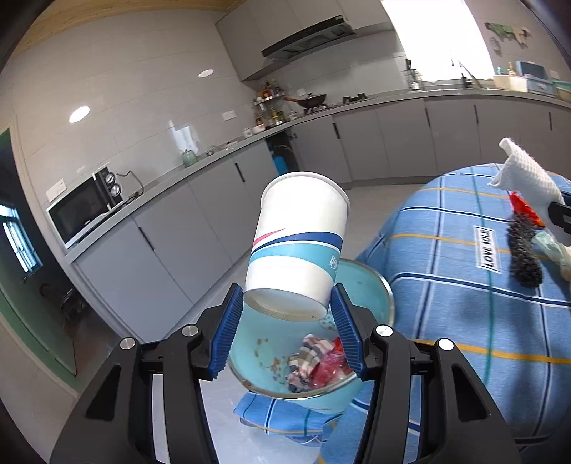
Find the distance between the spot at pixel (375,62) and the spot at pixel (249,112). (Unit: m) Approximately 1.52 meters.
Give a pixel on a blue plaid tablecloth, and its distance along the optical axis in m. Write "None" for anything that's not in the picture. (464,321), 0.14 meters
